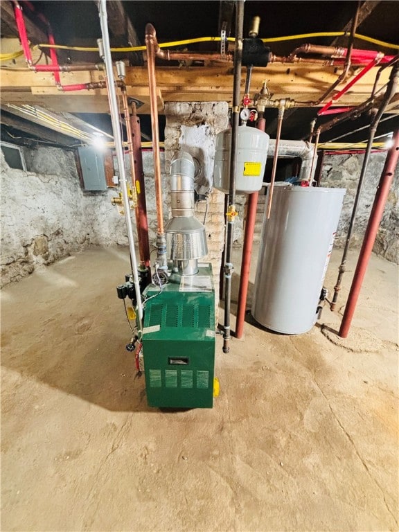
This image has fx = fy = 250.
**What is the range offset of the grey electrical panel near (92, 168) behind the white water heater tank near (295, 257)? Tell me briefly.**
by 7.1 ft

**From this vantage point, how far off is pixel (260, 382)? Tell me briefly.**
Looks like 5.0 ft.

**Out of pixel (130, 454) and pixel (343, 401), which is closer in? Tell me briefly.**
That's pixel (130, 454).

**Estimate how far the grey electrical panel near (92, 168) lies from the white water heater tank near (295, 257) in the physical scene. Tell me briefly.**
11.4 ft or so.

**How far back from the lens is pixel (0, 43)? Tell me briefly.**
About 4.1 ft from the camera.

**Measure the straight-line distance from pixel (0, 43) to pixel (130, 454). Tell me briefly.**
Roughly 7.0 ft in a straight line.

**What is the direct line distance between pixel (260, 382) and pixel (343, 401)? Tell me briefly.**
They're about 1.5 ft apart.

